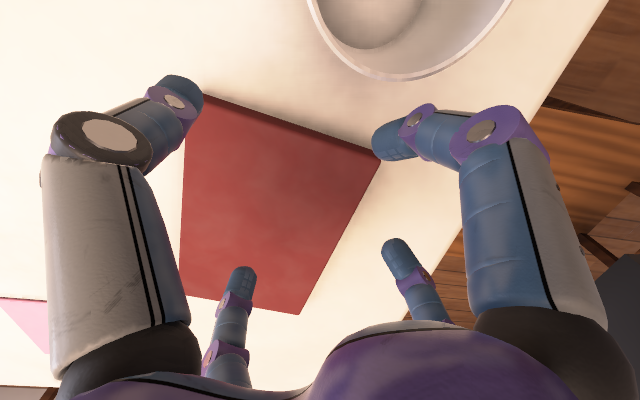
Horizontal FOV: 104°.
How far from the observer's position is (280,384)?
23.51 inches

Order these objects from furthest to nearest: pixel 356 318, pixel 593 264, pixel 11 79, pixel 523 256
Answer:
pixel 593 264 → pixel 356 318 → pixel 11 79 → pixel 523 256

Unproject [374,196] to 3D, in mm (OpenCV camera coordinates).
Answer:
(63, -4, 294)

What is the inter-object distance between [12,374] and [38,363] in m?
0.099

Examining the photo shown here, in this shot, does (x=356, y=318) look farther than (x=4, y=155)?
Yes

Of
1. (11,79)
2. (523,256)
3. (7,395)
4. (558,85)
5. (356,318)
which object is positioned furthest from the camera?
(7,395)

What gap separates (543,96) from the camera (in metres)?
0.235

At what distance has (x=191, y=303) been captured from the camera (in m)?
0.408

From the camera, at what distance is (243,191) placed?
0.849 ft

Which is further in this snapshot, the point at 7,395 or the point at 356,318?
the point at 7,395

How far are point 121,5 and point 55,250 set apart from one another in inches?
9.03

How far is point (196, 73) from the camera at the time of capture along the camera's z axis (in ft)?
0.714

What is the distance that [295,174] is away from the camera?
0.248 m

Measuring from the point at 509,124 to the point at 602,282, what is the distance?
73.1 centimetres

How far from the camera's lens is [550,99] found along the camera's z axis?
0.867 m

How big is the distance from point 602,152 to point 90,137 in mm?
912

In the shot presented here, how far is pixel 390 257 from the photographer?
18.8cm

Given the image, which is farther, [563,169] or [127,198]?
[563,169]

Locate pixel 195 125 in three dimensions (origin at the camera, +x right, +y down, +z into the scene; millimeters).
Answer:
(-108, -65, 219)

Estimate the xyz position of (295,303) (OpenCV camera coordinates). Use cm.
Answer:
(-3.6, 15.2, 37.1)

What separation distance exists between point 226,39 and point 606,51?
1320mm

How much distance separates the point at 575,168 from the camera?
62.5cm
